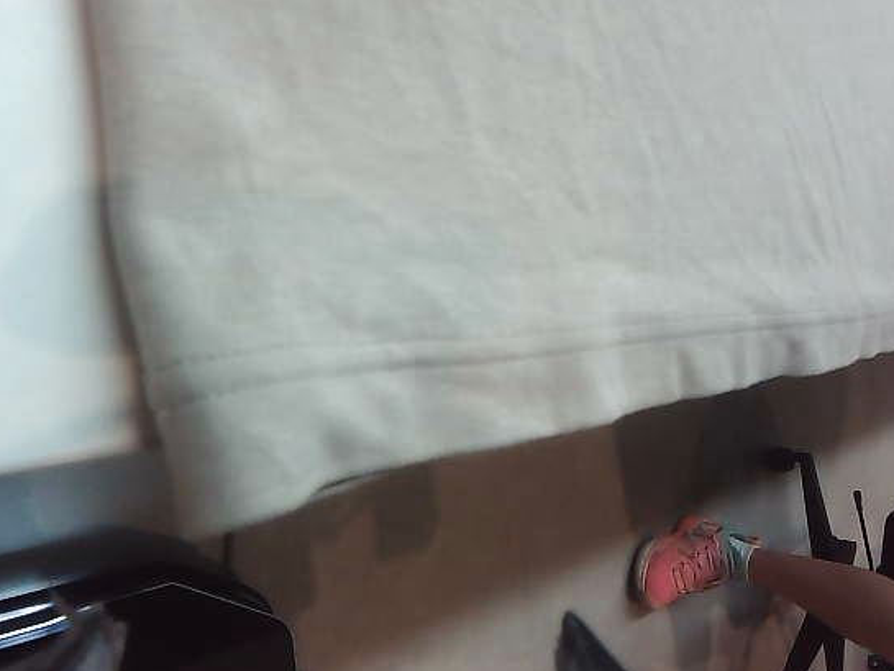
the large wrinkled light-beige cloth T-shirt near (522, 192) up/down offset (gripper frame):
2.4 cm up
sideways offset of the large wrinkled light-beige cloth T-shirt near (522, 192) from fingertips:
3.7 cm right
the large wrinkled light-beige cloth T-shirt near (522, 192) depth along approach from the fingertips:
10.9 cm
